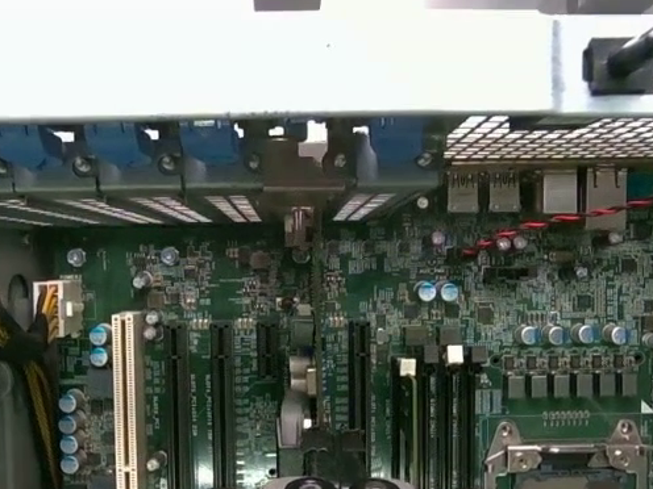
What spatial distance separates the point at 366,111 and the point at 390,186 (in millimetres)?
44

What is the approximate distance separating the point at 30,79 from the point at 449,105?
67 mm

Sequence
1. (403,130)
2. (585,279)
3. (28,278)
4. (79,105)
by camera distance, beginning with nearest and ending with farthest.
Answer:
1. (79,105)
2. (403,130)
3. (28,278)
4. (585,279)

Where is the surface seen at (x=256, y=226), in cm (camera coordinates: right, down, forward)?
(-3.2, -0.8, 23.2)

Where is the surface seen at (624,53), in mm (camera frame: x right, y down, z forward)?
(47, -30, 85)

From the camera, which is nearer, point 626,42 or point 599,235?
point 626,42

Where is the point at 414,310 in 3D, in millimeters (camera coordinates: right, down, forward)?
(39, 30, 234)

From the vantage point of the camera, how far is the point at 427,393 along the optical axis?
0.751ft

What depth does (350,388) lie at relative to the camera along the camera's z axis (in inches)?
9.00

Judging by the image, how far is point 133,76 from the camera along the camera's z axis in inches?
3.25

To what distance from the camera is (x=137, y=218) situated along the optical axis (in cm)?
19.3

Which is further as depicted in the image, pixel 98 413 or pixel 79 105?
pixel 98 413

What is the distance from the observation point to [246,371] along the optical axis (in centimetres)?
22.8

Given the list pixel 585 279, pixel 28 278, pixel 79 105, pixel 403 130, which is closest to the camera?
pixel 79 105

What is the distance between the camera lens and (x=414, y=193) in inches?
5.57

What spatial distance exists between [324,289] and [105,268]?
9.8 cm

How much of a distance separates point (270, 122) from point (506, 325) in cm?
16.1

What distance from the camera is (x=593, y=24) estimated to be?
0.089 m

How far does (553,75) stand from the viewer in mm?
88

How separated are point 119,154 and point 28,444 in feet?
0.534

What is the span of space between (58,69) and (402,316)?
181mm

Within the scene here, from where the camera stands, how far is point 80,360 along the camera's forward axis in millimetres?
223
